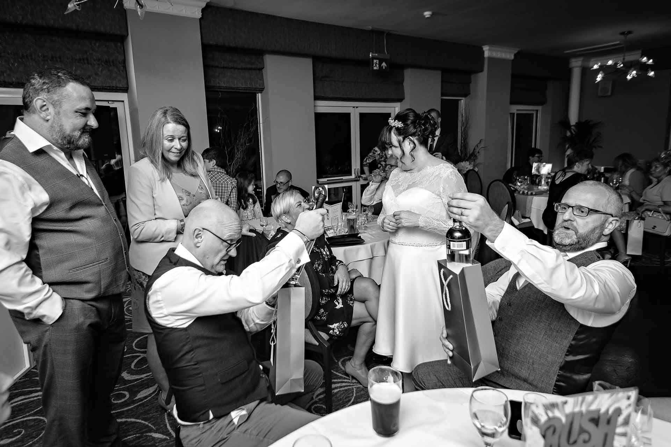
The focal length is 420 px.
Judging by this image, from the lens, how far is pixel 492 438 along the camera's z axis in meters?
0.90

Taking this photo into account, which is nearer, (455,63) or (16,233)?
(16,233)

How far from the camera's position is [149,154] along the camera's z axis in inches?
90.7

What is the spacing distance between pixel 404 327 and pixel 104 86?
3921mm

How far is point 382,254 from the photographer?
3.33 m

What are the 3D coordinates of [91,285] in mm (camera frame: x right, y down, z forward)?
(-976, 248, 1700)

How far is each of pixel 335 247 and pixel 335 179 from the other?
3740 mm

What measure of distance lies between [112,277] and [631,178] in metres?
6.56

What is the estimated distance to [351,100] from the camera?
21.7ft

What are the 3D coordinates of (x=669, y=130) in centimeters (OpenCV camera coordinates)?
(689, -191, 876)

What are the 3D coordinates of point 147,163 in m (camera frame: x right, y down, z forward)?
(-1.01, -0.32, 2.28)

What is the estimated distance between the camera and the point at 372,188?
14.2ft

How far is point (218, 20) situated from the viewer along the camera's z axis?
4902mm

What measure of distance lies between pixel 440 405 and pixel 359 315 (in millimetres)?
1640

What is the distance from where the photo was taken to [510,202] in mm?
4914

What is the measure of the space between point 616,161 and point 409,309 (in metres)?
5.36

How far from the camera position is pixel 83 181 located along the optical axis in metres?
1.75

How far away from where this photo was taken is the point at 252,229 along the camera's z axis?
331 cm

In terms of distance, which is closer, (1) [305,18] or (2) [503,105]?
(1) [305,18]

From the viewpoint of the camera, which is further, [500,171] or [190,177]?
[500,171]

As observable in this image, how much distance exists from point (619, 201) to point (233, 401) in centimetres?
153

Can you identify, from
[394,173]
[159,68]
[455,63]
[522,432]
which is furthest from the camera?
[455,63]

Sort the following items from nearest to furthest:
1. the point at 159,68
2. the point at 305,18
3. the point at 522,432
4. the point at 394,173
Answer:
the point at 522,432
the point at 394,173
the point at 159,68
the point at 305,18
